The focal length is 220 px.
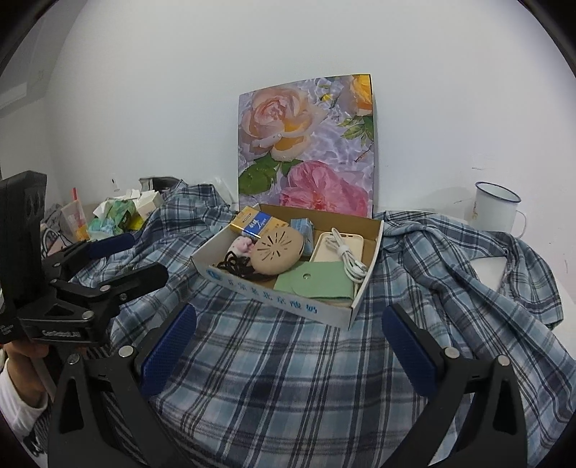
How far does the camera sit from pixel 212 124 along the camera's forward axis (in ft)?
1.700

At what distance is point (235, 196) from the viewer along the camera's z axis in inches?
23.98

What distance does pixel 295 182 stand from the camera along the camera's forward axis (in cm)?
42.7

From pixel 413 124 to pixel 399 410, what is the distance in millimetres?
484

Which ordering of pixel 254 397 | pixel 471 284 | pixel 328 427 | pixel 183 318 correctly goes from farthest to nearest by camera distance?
1. pixel 471 284
2. pixel 254 397
3. pixel 328 427
4. pixel 183 318

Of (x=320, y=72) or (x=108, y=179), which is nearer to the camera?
(x=320, y=72)

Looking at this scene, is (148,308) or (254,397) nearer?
(254,397)

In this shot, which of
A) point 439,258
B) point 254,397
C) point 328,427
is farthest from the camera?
point 439,258

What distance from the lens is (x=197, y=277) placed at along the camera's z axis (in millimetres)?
328

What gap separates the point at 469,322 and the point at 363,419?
0.147 metres

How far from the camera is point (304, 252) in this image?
12.86 inches

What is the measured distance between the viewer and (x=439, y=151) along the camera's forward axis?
365mm

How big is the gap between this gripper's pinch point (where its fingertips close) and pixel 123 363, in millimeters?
97

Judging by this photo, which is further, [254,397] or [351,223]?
[351,223]

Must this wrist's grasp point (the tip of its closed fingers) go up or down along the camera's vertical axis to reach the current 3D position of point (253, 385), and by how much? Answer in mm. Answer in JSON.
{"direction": "down", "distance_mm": 99}

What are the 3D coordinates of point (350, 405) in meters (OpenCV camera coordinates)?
(0.054, 0.140, 0.143)

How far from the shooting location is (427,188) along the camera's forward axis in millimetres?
414

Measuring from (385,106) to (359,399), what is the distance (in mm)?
492

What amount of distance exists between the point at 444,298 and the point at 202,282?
1.088 ft

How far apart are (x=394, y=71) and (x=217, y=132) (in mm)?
466

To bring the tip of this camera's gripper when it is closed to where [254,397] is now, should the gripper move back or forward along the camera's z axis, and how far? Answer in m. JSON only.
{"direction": "forward", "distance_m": 0.033}

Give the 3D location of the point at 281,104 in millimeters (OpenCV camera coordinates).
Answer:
(-13, -280, 395)

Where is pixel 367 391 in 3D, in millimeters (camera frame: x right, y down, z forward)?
(70, 132, 151)

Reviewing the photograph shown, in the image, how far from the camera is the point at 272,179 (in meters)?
0.447

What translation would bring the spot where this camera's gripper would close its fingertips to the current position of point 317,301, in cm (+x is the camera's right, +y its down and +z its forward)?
(2.9, 2.4, 8.2)

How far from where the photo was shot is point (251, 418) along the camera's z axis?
0.143 meters

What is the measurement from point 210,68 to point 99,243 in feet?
1.760
